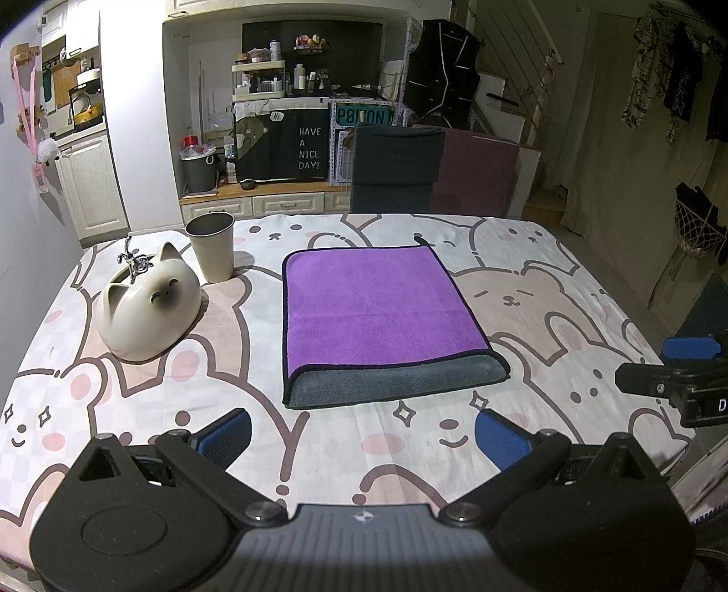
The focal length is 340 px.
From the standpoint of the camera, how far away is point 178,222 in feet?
6.640

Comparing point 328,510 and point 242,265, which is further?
point 242,265

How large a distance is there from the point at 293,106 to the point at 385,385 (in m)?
2.025

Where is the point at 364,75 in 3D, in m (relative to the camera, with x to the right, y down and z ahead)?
(0.013, -1.813, 1.902)

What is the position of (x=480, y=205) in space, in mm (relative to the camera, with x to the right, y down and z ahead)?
(821, -885, 2161)

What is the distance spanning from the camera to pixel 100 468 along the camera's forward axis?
0.236ft

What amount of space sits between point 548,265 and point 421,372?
483 mm

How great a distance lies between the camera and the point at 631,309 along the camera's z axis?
1933mm

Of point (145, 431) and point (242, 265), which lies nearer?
point (145, 431)

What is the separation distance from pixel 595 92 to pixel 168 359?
3533 millimetres

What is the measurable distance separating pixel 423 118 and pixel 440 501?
7.047 feet

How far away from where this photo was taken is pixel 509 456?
10.9cm

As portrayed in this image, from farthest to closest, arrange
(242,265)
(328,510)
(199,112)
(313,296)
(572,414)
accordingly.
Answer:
(199,112) > (242,265) > (313,296) > (572,414) > (328,510)

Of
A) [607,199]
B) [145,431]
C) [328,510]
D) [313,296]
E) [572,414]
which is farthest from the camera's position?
[607,199]

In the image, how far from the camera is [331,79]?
6.148ft

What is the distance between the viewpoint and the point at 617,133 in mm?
1892

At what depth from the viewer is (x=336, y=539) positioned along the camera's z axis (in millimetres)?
53

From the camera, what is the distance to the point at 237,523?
0.192 feet

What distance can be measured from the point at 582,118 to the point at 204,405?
3482mm

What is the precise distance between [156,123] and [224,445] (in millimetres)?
2250

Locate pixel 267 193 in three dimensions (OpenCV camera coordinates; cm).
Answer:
(-62.4, -91.0, 203.6)

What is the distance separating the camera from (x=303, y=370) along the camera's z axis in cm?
40.5

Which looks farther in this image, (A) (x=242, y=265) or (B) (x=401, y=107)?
(B) (x=401, y=107)
